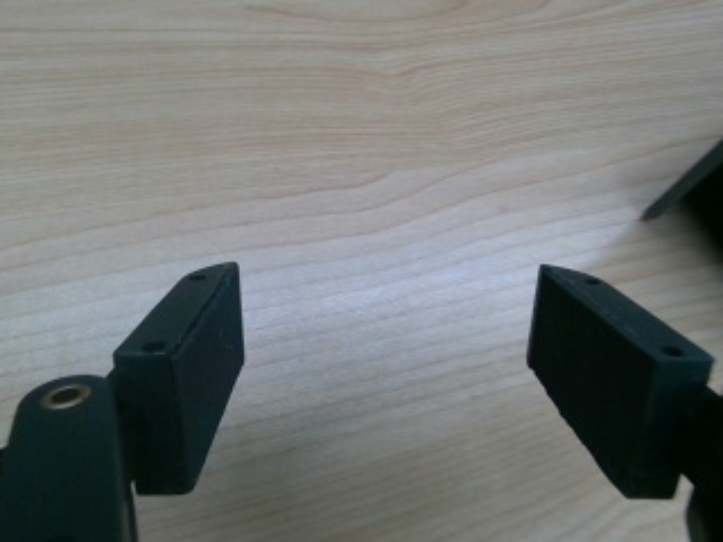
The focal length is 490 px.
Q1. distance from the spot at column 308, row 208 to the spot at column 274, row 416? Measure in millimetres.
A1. Approximately 67 mm.

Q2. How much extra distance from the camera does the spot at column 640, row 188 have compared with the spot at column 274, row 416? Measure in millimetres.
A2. Close to 56 mm.

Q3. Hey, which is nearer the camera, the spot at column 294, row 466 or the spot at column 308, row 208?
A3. The nearer one is the spot at column 294, row 466.

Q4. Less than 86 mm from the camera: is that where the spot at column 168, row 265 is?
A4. no

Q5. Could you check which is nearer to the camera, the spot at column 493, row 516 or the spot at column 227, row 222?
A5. That's the spot at column 493, row 516.

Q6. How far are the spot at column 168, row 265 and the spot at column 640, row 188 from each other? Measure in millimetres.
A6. Roughly 170 mm in a straight line.

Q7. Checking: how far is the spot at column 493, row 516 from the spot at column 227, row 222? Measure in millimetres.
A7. They're about 113 mm apart.

